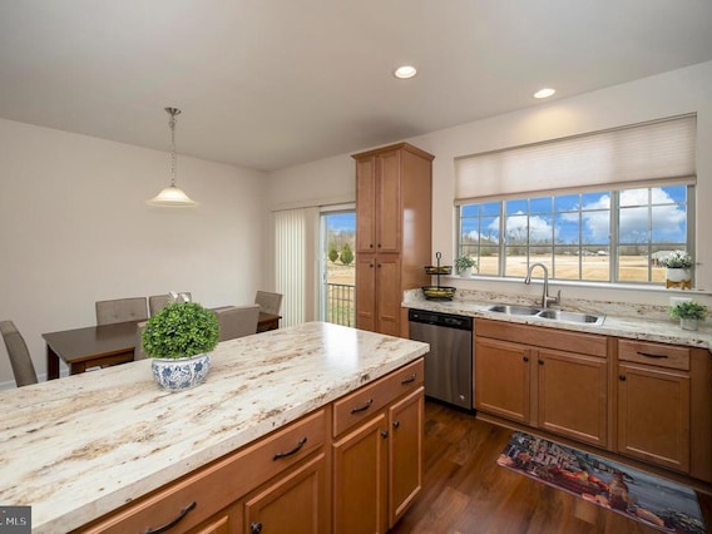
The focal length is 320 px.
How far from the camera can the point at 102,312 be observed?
2.92 metres

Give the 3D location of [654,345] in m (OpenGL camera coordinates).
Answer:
(1.86, -0.49, -2.08)

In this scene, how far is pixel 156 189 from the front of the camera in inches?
163

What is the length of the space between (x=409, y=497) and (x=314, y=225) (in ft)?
12.1

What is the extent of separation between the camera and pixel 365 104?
2.89m

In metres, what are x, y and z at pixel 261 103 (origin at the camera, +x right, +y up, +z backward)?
(-0.85, 1.45, -2.84)

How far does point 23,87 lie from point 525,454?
4751 mm

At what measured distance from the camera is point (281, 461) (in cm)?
101

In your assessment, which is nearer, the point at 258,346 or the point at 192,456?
the point at 192,456

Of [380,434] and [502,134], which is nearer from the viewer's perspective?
[380,434]

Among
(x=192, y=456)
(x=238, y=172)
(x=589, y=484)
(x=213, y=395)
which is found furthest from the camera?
(x=238, y=172)

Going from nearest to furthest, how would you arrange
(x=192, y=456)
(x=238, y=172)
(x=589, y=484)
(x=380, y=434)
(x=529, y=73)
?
(x=192, y=456) < (x=380, y=434) < (x=589, y=484) < (x=529, y=73) < (x=238, y=172)

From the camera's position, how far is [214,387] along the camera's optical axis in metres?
1.16

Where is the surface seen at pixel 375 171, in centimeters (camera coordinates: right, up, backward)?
(19, 99, -333)

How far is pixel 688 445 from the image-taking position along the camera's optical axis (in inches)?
78.0

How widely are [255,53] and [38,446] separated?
2293 millimetres

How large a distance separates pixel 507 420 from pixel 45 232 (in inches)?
192

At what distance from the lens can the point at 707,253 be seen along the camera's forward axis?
2.34m

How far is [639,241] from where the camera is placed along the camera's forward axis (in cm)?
268

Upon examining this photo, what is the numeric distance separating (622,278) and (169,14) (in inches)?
145

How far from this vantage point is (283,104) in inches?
113

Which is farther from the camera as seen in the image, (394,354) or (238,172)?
(238,172)

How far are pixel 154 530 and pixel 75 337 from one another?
93.8 inches
